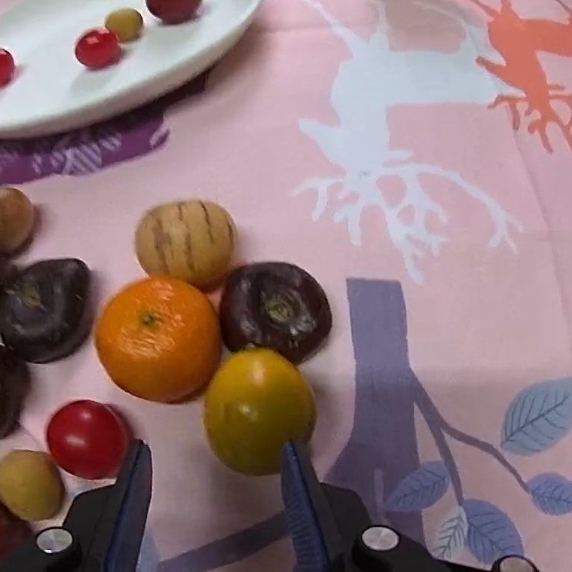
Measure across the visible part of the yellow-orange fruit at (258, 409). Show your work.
Physical size ≈ 3.9 cm
Edges: (220, 461), (293, 364)
Apparent size = √((293 − 220)² + (461 − 364)²) = 121 px
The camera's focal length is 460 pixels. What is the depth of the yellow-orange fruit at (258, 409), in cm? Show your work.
Distance = focal length × physical size ÷ apparent size = 460 × 3.9 ÷ 121 = 14.8 cm
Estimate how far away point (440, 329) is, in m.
0.174
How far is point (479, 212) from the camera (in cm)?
18.7
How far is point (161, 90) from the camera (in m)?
0.232
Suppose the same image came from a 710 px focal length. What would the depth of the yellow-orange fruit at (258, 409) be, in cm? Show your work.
Distance = focal length × physical size ÷ apparent size = 710 × 3.9 ÷ 121 = 22.9 cm
